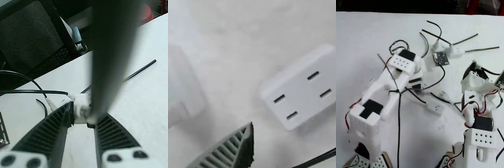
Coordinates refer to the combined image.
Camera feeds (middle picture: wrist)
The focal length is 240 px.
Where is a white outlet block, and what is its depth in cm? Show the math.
Pixel: (309, 85)
Opposite edges: (298, 59), (328, 106)
Size in pixels = sqrt((328 - 298)^2 + (106 - 59)^2) = 56 px
Physical size: about 3.0 cm
Distance from the camera = focal length * physical size / size in pixels = 240 * 3.0 / 56 = 12.9 cm
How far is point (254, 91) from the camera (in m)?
0.14
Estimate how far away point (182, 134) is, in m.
0.15
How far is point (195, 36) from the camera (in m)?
0.13
